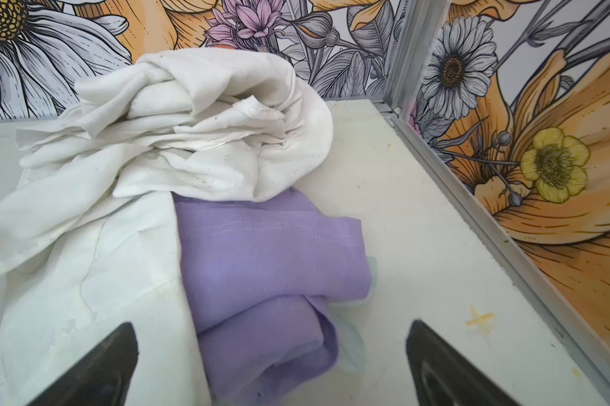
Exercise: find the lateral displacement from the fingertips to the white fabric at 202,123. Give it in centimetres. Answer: 4.7 cm left
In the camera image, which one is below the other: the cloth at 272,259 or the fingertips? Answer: the fingertips
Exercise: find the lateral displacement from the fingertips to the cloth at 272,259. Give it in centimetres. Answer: 0.2 cm right
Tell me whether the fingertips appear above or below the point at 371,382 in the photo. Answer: above
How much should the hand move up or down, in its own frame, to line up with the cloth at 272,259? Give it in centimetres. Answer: 2.4 cm down
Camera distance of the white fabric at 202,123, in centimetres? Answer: approx. 19.5 cm
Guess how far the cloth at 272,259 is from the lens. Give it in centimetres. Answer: approx. 16.2 cm
